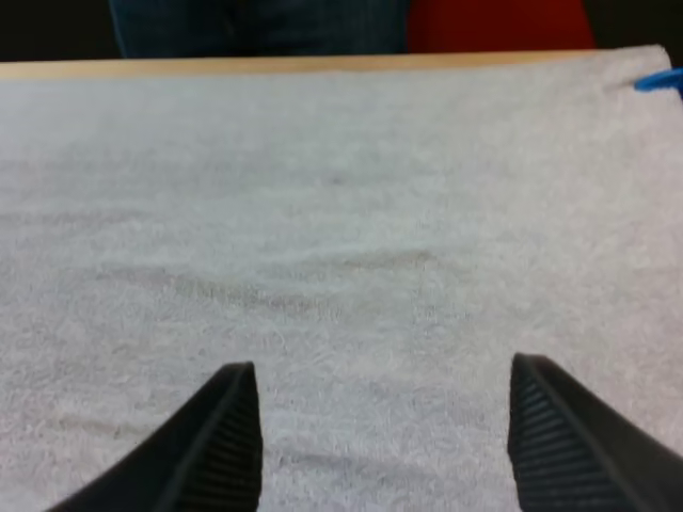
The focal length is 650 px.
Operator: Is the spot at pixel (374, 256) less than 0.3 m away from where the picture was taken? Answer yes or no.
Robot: no
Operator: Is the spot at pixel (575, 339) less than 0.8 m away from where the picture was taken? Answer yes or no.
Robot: yes
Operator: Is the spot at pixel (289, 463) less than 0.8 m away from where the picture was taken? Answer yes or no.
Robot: yes
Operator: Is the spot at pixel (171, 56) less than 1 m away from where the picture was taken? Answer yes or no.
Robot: yes
